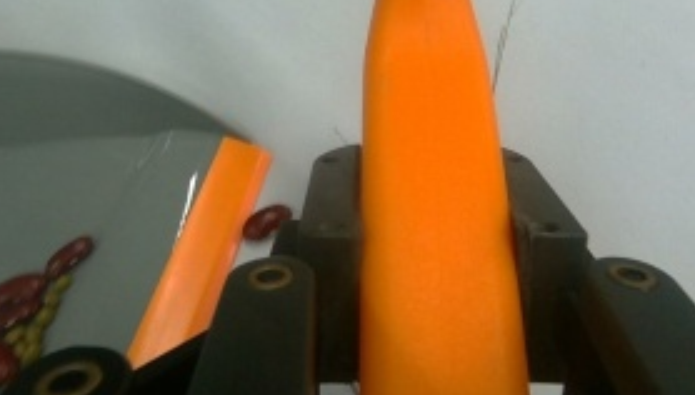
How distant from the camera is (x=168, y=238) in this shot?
171mm

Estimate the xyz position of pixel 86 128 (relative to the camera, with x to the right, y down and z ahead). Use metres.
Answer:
(-0.090, -0.024, 0.188)

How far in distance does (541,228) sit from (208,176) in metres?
0.123

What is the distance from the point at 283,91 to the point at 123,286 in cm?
8.4

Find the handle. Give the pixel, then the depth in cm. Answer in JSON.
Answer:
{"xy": [438, 148], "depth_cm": 8.8}

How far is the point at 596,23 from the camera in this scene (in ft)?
0.703

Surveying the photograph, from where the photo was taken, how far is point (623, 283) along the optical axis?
69 mm

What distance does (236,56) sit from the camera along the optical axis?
0.204 m

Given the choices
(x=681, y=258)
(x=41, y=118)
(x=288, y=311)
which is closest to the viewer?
(x=288, y=311)

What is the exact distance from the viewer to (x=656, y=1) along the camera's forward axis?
22.1 cm

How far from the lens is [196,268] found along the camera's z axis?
0.162 metres

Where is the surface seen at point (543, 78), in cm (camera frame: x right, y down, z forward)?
(7.5, -4.5, 20.1)

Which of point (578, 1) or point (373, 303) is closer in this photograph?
point (373, 303)

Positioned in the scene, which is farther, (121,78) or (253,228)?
(121,78)

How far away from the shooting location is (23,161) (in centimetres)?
18.2

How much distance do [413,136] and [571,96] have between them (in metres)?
0.133

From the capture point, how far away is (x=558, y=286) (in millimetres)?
77

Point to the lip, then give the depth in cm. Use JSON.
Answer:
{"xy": [211, 236], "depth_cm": 16.7}

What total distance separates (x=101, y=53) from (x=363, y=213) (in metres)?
0.162
